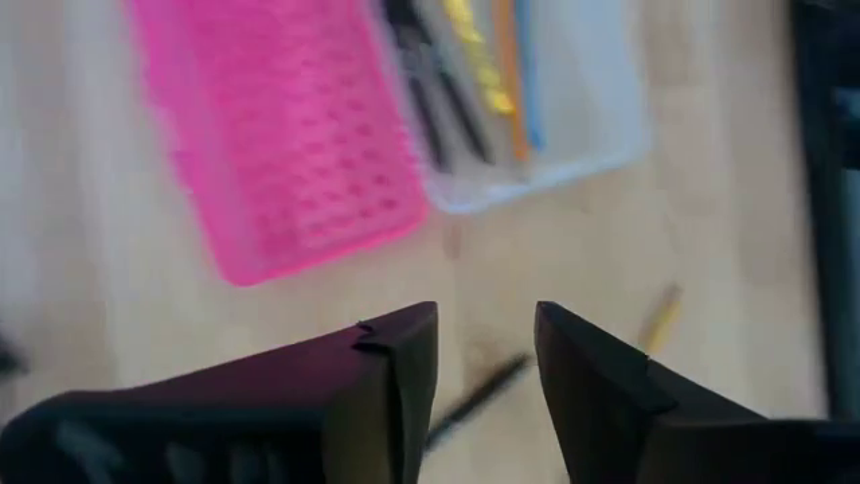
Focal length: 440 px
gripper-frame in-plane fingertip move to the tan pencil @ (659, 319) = Right by 136 millimeters, down by 86 millimeters
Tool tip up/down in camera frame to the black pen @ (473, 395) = Down
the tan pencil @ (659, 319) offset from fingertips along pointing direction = 154 millimeters
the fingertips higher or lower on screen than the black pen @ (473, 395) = Higher
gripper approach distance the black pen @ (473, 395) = 138 millimeters
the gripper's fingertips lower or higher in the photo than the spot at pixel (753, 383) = Higher
